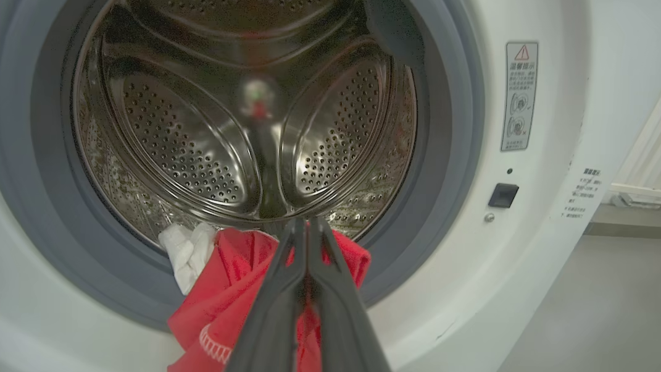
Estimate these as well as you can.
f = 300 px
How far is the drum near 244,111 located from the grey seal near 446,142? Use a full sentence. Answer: Going straight from the drum near 244,111 to the grey seal near 446,142 covers 14.5 inches.
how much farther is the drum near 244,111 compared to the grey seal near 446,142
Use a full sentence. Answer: In this image, the drum near 244,111 is behind the grey seal near 446,142 by roughly 10.5 inches.
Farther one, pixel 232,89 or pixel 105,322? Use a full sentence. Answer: Ranking pixel 232,89 and pixel 105,322 by depth, the farther comes out as pixel 232,89.
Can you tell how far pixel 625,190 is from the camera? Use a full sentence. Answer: The range from the camera to pixel 625,190 is 59.4 inches.
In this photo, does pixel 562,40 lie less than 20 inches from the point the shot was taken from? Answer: yes
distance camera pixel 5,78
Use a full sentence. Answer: Seen from the camera, pixel 5,78 lies at a depth of 5.7 inches.
